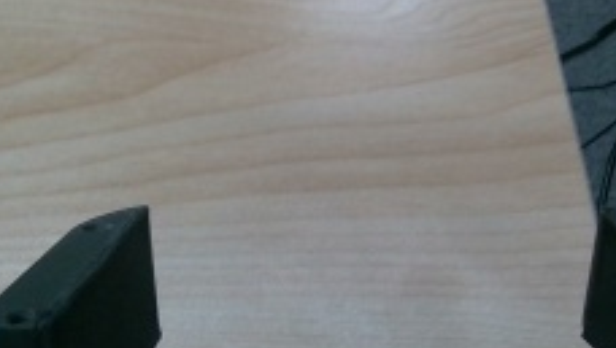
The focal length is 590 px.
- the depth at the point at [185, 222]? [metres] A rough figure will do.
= 0.16
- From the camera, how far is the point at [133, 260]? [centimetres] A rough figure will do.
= 9
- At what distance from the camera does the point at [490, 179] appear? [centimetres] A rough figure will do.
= 16
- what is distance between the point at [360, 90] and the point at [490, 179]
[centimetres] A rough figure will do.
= 5
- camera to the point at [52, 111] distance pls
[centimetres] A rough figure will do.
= 18
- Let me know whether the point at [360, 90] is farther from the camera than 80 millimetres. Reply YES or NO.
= YES
